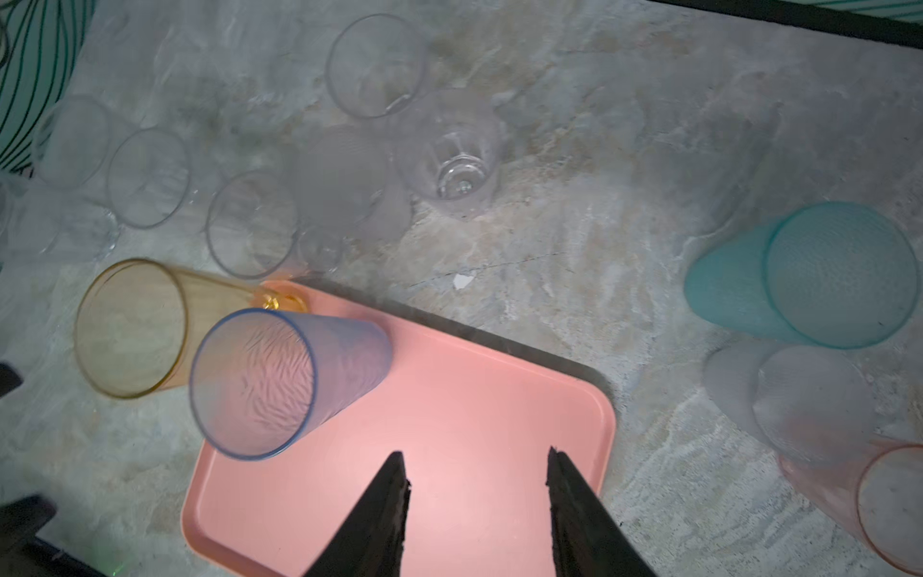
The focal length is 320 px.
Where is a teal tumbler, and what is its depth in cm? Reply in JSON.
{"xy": [774, 283], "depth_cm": 19.1}
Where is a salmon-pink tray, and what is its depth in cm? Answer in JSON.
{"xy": [472, 409], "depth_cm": 31.2}
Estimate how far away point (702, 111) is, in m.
0.31
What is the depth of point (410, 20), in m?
0.36
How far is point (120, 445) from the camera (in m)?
0.35
